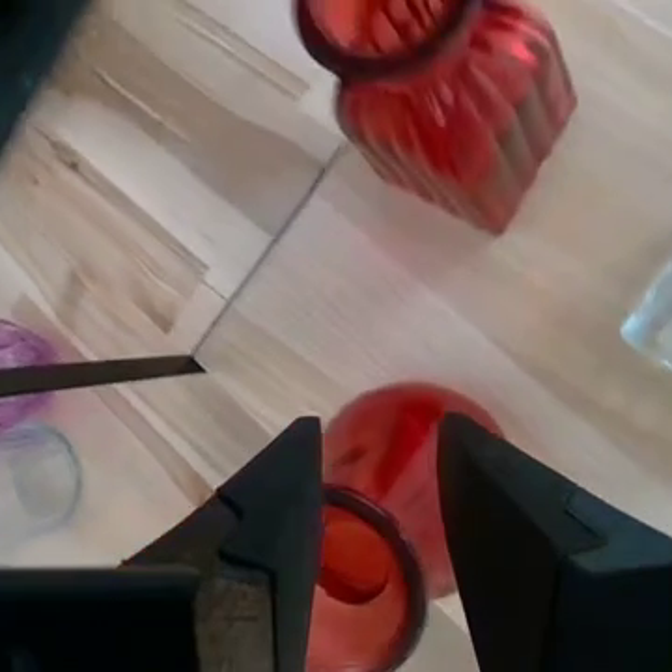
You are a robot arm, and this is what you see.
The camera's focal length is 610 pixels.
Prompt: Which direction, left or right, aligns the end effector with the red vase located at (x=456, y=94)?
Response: Right

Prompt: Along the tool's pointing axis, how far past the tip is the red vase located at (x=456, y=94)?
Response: 2 in

